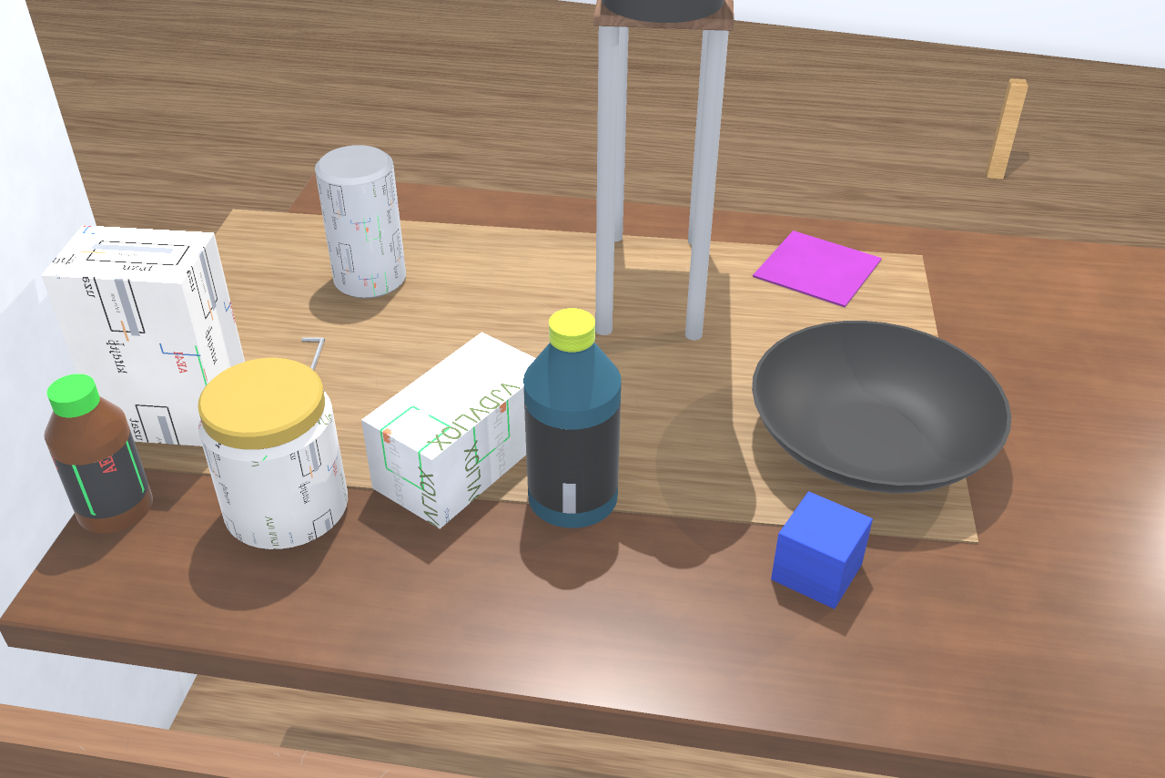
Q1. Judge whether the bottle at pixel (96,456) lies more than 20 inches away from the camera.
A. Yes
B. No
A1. A

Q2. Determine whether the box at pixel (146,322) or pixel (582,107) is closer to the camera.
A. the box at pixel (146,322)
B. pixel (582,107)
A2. A

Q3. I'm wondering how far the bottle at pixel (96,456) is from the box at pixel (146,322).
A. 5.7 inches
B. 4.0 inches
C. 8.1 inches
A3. B

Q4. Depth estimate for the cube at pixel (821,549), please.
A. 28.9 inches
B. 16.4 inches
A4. A

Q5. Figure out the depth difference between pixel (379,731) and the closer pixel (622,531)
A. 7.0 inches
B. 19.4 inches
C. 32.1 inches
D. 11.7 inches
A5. C

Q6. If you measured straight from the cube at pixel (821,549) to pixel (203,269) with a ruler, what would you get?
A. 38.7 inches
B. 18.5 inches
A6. B

